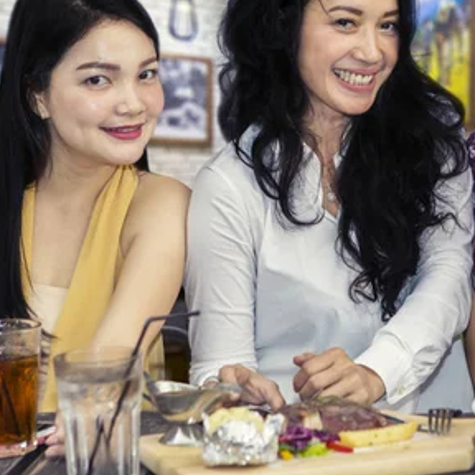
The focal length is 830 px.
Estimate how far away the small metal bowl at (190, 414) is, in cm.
109.2
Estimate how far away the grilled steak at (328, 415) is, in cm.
103.8
